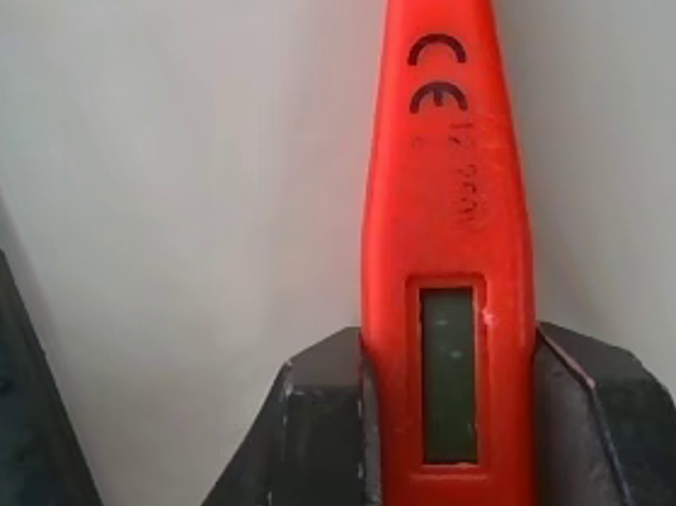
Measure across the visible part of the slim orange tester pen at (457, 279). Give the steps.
Real span ≈ 1.6 cm
Edges: (363, 282), (530, 278)
Span in pixels = √((530 − 363)² + (282 − 278)²) = 167 px
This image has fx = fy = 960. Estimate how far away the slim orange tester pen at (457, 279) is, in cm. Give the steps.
Distance from the camera = focal length × real span / span in pixels = 960 × 1.6 / 167 = 9.2 cm
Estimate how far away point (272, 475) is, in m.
0.071
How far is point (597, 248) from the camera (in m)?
0.098
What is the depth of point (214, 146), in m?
0.101
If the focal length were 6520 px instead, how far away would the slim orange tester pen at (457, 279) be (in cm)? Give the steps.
Distance from the camera = focal length × real span / span in pixels = 6520 × 1.6 / 167 = 62.5 cm
